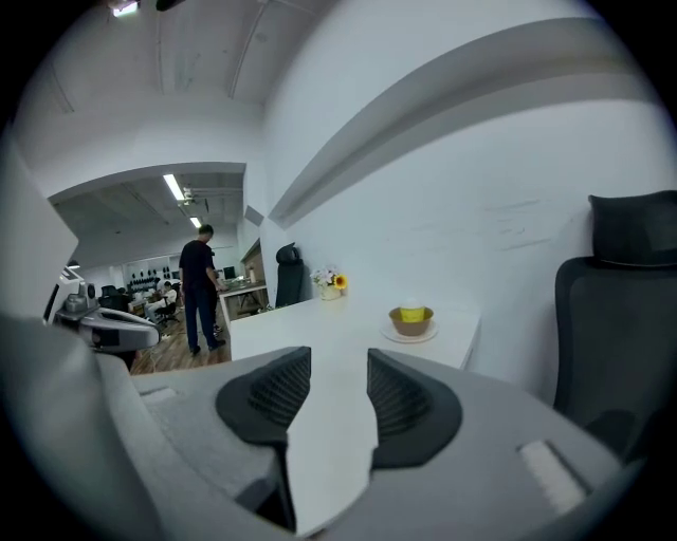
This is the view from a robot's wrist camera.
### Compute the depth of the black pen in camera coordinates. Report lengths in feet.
The camera can't see the black pen from here.

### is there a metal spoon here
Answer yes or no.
No.

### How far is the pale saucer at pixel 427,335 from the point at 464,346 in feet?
0.3 feet.

